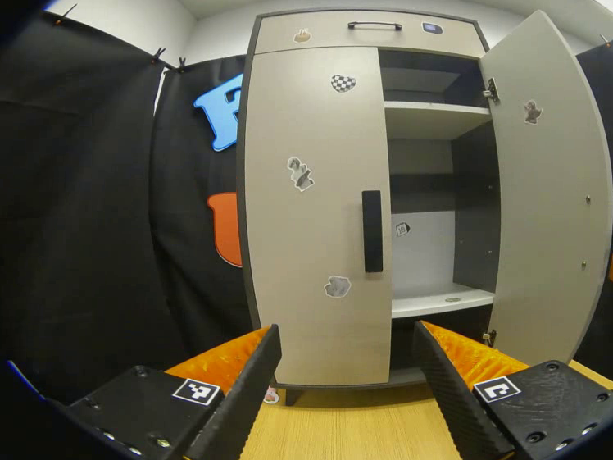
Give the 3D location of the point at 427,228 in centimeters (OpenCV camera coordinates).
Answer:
(34.7, -0.2, 69.8)

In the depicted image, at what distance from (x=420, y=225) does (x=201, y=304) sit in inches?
34.63

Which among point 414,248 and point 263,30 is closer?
point 263,30

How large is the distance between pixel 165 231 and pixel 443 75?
3.495 feet

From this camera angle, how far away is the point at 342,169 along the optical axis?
0.427 m

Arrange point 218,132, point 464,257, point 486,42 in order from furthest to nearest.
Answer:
point 218,132
point 464,257
point 486,42

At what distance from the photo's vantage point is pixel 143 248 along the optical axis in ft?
2.636

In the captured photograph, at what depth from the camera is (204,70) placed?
2.925 feet

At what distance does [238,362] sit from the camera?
0.108 metres

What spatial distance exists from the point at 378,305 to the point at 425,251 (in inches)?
13.37

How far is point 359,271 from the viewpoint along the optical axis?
0.453 meters

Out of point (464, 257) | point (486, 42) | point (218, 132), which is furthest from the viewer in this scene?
point (218, 132)

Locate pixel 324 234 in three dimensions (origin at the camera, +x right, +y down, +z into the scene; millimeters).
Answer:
(30, 8, 446)

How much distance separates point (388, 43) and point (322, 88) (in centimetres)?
19.1

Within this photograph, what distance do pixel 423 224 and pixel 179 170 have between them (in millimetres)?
890

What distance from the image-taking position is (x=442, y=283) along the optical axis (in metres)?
0.714

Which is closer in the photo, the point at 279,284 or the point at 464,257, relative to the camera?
the point at 279,284

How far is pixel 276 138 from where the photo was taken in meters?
0.428

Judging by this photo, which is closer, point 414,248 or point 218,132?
point 414,248

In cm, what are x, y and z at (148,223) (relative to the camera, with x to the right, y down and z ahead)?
(-58.1, -1.7, 83.6)

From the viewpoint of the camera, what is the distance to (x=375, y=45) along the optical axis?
38.8cm

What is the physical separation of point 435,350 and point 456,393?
38 mm

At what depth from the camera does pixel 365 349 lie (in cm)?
48.5
